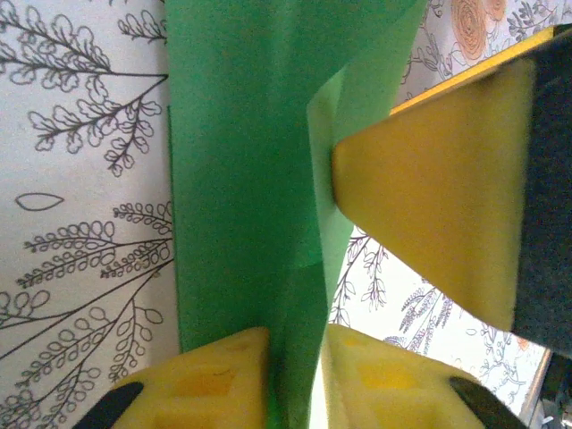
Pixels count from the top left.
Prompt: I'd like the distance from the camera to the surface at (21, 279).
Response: Roughly 6.3 centimetres.

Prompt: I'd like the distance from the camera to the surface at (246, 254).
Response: Roughly 9.1 centimetres.

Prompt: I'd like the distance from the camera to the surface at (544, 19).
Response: Roughly 25.1 centimetres.

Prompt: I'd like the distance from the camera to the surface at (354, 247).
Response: Roughly 12.2 centimetres.

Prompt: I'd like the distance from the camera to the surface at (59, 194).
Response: Roughly 6.6 centimetres.

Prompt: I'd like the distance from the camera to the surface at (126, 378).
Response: Roughly 6.6 centimetres.

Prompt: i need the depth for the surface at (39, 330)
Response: Roughly 6.5 centimetres.

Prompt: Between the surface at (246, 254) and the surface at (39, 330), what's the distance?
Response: Roughly 4.6 centimetres.

